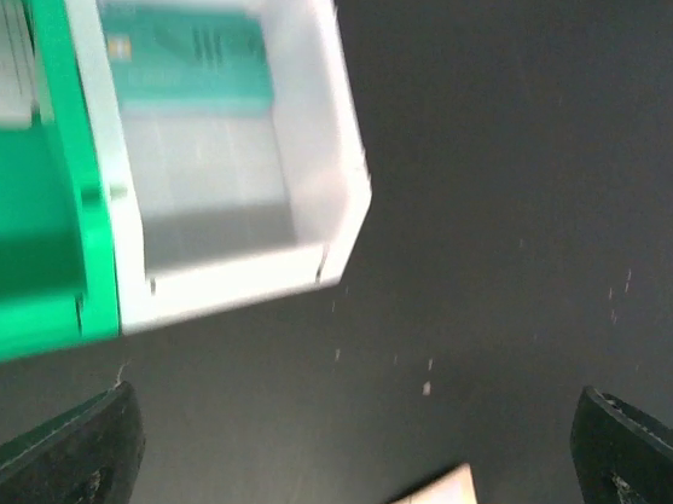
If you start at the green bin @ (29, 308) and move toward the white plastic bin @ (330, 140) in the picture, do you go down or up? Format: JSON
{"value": "up"}
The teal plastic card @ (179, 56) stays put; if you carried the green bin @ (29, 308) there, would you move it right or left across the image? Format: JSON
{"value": "right"}
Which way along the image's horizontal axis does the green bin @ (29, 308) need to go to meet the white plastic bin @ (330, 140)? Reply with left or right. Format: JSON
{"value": "right"}
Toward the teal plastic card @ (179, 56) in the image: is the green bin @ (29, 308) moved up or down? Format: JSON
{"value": "up"}
